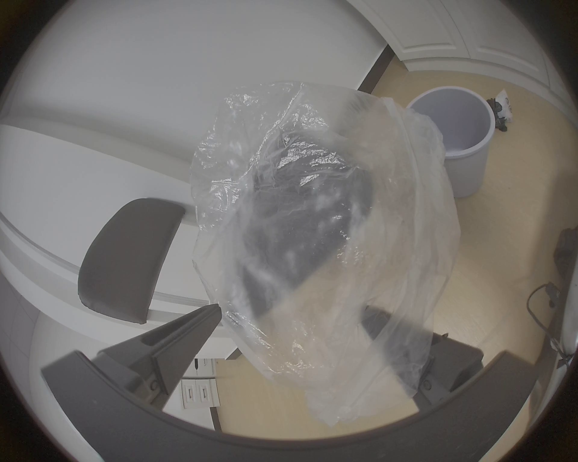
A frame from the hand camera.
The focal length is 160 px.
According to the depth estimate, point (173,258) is 540 mm from the camera.
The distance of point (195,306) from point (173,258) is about 366 mm.
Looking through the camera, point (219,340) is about 806 mm away.
